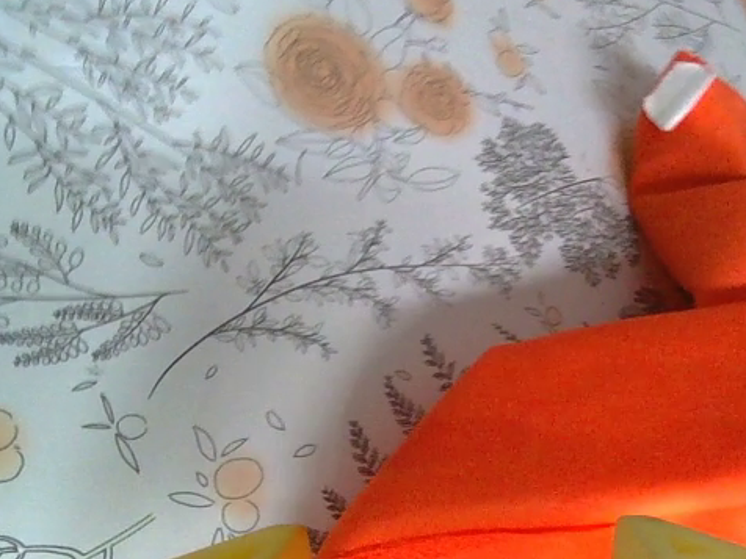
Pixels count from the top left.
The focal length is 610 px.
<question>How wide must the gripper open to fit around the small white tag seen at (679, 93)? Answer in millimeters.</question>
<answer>About 17 mm.</answer>
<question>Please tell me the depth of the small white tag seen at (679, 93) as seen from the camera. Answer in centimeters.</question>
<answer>About 23.5 cm.</answer>
